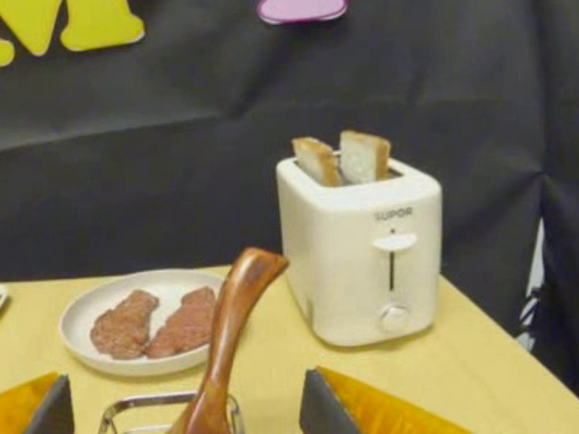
- depth to the brown wooden spoon at (212, 394): 9.1 in
- depth reading for pixel (256, 38): 29.0 in
- the light wooden table at (475, 381) depth estimate: 14.2 in
- viewer distance to pixel (126, 239): 32.1 in
